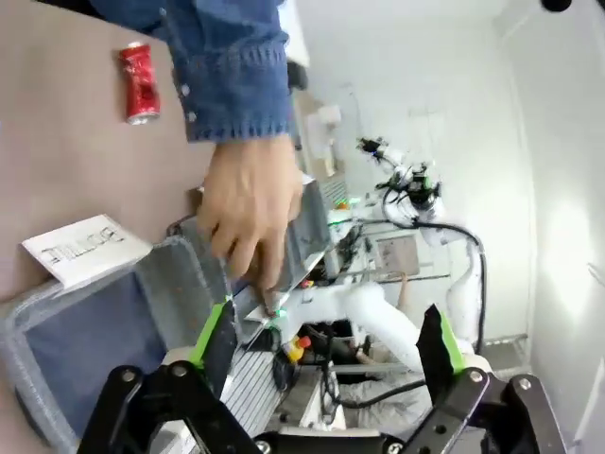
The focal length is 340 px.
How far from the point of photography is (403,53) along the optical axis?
3199 millimetres

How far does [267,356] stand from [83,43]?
1.049 meters

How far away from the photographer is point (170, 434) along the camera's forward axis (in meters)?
0.342

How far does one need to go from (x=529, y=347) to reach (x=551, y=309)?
0.883 metres

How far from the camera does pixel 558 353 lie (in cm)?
249.9

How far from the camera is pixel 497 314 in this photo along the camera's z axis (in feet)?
11.631

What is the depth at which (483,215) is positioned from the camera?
3345 mm

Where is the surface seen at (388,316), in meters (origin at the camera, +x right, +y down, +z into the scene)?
(0.255, 0.249, 0.971)

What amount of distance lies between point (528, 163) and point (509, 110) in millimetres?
586

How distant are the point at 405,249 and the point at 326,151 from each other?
44.98 inches

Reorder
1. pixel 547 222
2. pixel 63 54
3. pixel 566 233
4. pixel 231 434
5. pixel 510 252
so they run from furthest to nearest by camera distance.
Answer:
1. pixel 510 252
2. pixel 547 222
3. pixel 566 233
4. pixel 63 54
5. pixel 231 434

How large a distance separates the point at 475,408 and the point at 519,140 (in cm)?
378.1

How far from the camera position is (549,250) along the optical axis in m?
2.739

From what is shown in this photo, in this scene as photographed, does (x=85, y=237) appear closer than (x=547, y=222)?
Yes

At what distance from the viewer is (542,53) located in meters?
2.063

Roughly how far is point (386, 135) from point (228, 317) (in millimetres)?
3653

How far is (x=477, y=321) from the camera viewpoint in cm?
95.6

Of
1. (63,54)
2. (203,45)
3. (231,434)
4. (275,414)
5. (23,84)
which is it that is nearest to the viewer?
(231,434)

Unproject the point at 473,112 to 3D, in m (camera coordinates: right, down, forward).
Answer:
(1.770, -1.244, 3.113)

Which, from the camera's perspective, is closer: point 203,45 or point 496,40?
point 203,45

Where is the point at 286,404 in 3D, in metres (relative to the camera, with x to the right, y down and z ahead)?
(-0.057, 0.628, 1.144)

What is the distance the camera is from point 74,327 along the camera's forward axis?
0.340m
